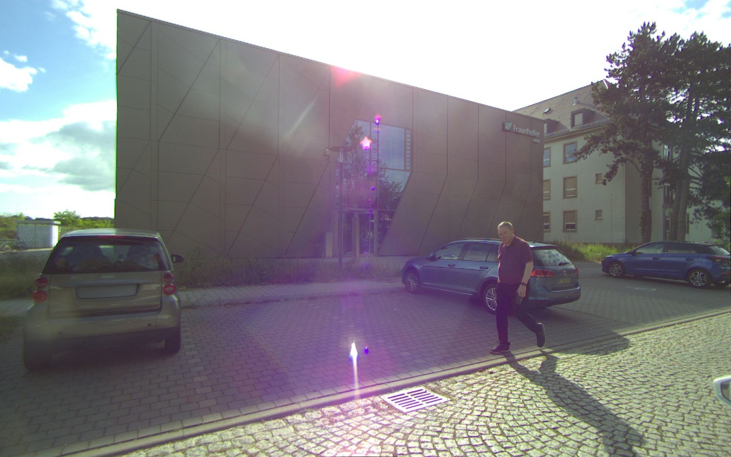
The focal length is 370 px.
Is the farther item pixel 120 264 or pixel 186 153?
pixel 186 153

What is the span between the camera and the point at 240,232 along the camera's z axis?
57.9 feet

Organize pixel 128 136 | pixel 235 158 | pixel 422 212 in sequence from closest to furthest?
pixel 128 136 < pixel 235 158 < pixel 422 212

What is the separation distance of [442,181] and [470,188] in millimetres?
2515

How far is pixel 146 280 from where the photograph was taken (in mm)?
4605

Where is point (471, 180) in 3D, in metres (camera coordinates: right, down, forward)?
(6.93, -3.25, 25.19)

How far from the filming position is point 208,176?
1692 cm

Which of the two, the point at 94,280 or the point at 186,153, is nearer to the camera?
the point at 94,280

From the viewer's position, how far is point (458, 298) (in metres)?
9.07

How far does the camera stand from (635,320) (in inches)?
288

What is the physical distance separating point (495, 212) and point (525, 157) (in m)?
5.10

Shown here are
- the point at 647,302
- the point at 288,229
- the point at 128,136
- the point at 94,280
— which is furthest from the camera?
the point at 288,229

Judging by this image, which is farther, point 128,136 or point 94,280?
point 128,136

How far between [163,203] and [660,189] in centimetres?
4544

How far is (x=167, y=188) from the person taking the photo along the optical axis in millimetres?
16157

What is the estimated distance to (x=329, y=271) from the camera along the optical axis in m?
11.9

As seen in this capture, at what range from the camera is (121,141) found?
1532cm

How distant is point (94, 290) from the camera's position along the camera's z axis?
4285mm

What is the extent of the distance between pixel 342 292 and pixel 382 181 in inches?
1604

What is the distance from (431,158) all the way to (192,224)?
1426 centimetres

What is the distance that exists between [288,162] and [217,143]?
3401mm

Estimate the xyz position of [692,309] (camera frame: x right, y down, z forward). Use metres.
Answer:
(7.35, 1.70, 8.51)

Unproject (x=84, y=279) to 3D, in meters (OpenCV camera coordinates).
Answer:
(-3.25, 0.53, 4.29)
